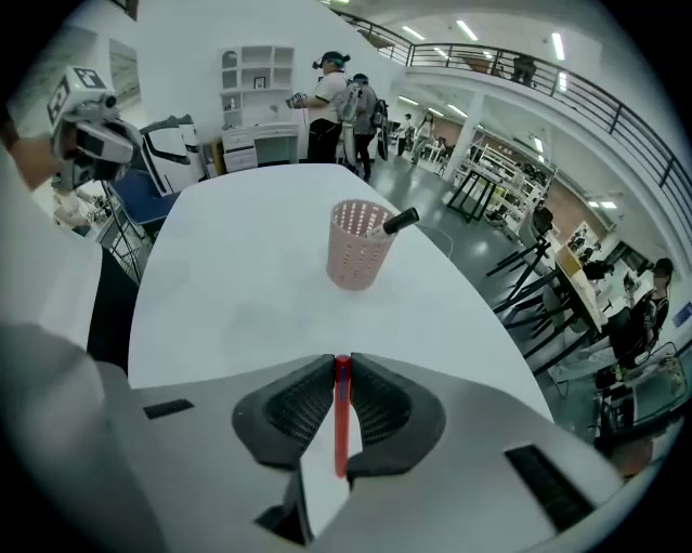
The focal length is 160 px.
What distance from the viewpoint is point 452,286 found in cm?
29.5

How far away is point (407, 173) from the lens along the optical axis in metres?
3.109

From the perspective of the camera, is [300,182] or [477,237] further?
[477,237]

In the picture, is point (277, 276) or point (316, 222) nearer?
point (277, 276)

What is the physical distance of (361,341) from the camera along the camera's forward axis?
211 millimetres

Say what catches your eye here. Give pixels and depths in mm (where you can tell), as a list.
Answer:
- dark marker (400, 220): 176 mm
- red marker (341, 415)
- holder (357, 246): 191 mm

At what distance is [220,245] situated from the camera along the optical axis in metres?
0.273

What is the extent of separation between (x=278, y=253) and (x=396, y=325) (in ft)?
0.761

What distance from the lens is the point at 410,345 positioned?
21.5cm

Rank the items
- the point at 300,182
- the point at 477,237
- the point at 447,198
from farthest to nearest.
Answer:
the point at 447,198 → the point at 477,237 → the point at 300,182

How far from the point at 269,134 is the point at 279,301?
8.153 ft

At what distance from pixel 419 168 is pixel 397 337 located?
16.208 ft

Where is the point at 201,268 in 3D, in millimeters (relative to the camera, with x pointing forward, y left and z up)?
(236, 257, 12)

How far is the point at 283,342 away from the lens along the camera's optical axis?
194mm

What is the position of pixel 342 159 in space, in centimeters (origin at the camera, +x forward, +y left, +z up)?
(269.5, 5.6, 220.8)

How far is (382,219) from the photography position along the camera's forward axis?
222 mm

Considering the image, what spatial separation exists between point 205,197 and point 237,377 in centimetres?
50.9

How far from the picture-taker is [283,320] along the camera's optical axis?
212 mm
